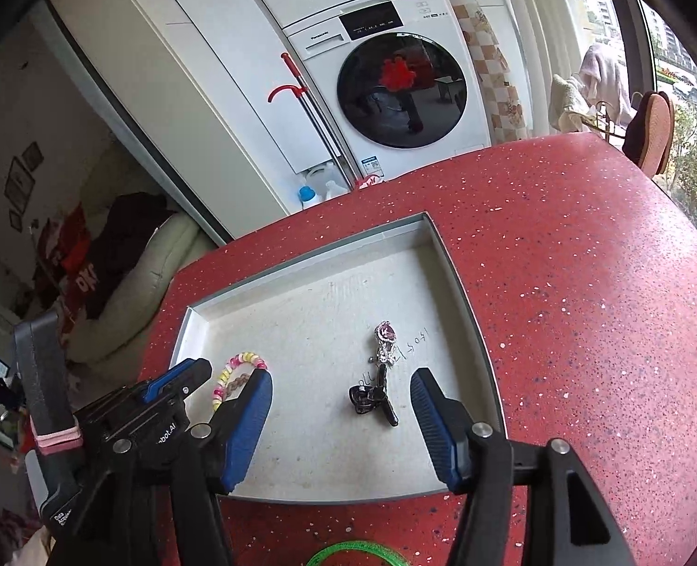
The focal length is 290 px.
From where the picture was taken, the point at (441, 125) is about 99 centimetres away.
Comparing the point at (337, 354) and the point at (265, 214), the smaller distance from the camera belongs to the point at (337, 354).
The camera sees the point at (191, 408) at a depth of 25 centimetres.
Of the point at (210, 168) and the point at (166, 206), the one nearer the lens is the point at (210, 168).
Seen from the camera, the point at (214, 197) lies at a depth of 92 centimetres.
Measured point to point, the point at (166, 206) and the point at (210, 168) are 48 centimetres apart.
